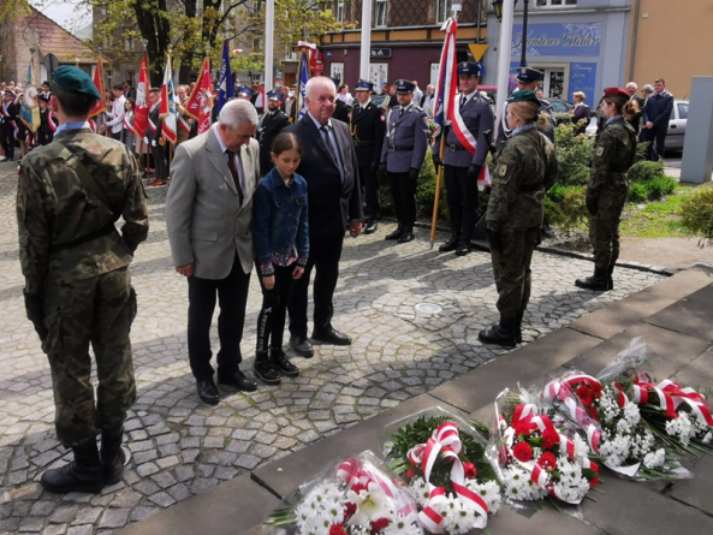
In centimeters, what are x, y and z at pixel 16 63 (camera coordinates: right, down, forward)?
(-2048, -1231, 3924)

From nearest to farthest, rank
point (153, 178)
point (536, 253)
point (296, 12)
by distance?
point (536, 253) < point (153, 178) < point (296, 12)

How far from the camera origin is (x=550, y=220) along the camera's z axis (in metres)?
8.81

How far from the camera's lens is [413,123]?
8.91 meters

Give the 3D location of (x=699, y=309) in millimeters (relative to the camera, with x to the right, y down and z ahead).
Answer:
(2703, 332, 5450)

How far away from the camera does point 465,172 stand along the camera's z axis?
8.41 m

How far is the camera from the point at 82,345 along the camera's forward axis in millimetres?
3197

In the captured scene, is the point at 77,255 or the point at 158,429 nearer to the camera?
the point at 77,255

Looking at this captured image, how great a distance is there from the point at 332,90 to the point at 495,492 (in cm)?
323

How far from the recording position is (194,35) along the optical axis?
1879 cm

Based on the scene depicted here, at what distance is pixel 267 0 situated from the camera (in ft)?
33.0

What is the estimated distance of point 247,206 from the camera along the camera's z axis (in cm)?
424

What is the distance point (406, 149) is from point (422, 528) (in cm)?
707

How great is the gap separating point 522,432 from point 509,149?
280cm

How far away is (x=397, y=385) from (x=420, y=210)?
231 inches

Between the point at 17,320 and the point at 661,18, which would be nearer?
the point at 17,320

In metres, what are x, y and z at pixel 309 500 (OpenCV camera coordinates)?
(-0.17, 0.82, 2.36)

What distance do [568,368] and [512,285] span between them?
1400 mm

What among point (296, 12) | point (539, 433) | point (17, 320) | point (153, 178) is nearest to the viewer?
point (539, 433)

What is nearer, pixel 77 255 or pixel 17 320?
pixel 77 255

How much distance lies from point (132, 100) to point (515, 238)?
13286mm

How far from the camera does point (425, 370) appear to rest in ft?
16.3

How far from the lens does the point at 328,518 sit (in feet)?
7.49
